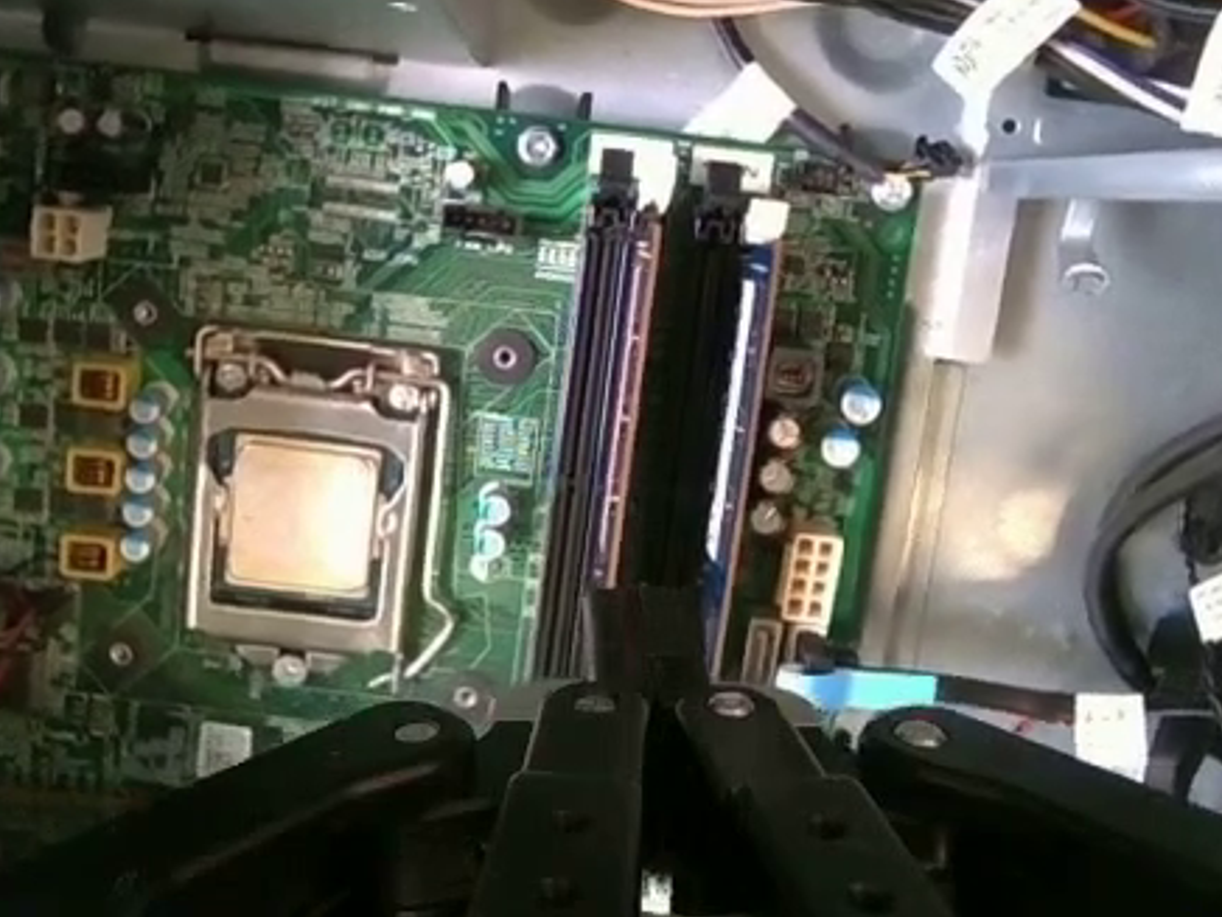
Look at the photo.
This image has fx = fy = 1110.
How far away from the viewer does the silver CPU socket sit?
(1) 0.227m
(2) 0.496m
1
Width of the silver CPU socket please.
(1) 0.051m
(2) 0.093m
1
Measure the straight-line distance from the silver CPU socket @ x=318, y=430 to the green circuit board @ x=287, y=211.
(1) 0.098m
(2) 0.045m
(3) 0.021m
2
